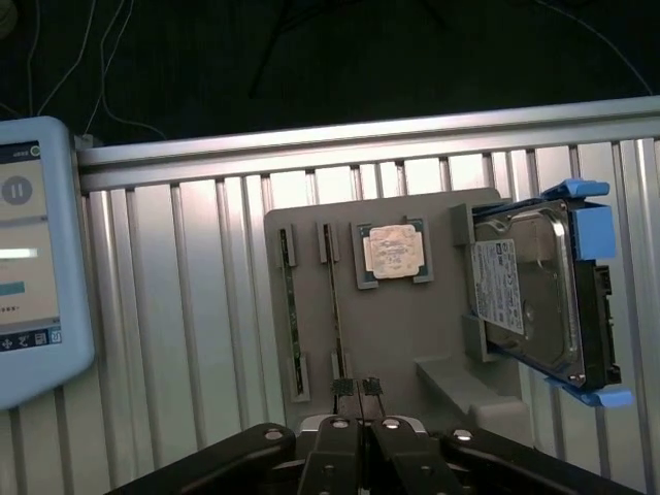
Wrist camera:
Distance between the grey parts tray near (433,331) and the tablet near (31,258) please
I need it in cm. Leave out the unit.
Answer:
33.5
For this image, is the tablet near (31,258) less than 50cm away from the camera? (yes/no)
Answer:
Yes
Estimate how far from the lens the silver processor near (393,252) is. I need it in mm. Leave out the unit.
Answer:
337
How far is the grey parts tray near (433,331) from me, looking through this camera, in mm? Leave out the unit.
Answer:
351
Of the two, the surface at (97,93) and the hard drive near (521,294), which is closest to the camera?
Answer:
hard drive near (521,294)
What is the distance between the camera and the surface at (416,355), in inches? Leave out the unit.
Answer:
13.8
